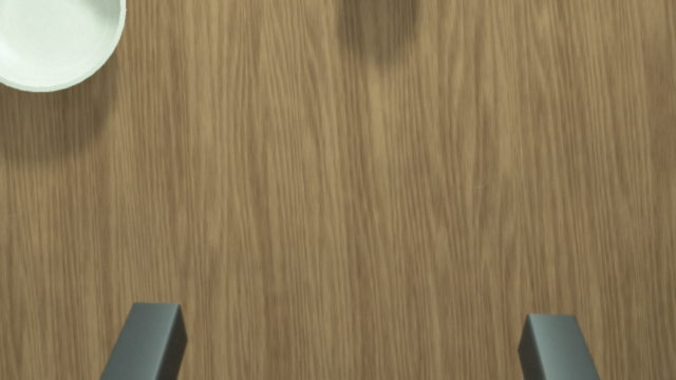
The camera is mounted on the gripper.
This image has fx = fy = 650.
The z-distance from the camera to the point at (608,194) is 0.399 meters.
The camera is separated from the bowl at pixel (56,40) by 0.396 meters.
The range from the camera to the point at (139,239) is 0.399 meters.
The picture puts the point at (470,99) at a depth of 0.400 meters.
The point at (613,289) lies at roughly 0.398 meters from the camera.
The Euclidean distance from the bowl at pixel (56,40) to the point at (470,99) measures 0.254 meters.
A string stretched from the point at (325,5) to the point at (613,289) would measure 0.247 meters.
